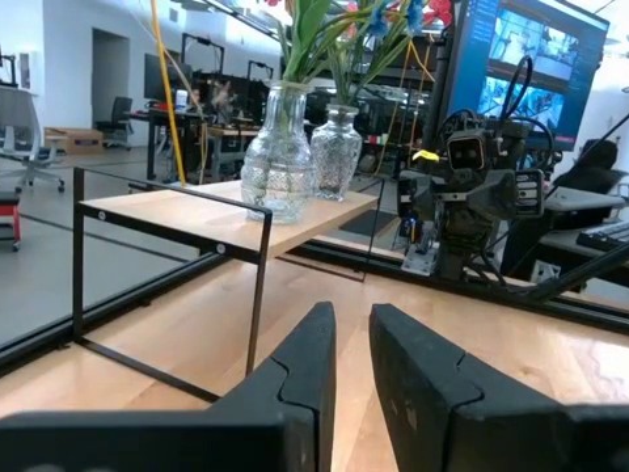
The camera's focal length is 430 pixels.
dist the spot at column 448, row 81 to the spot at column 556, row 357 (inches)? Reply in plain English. The spot at column 448, row 81 and the spot at column 556, row 357 sit about 29.1 in from each other.
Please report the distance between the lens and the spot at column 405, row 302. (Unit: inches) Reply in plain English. Looking through the camera, the spot at column 405, row 302 is about 25.9 in away.
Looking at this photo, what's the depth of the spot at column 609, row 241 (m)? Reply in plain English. Measured from the camera, the spot at column 609, row 241 is 0.877 m away.
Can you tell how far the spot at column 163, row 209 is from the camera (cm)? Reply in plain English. Measured from the camera, the spot at column 163, row 209 is 40.6 cm away.
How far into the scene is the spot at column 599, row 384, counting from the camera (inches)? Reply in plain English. In camera coordinates, the spot at column 599, row 384 has a depth of 19.5 in.
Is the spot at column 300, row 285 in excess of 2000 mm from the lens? no
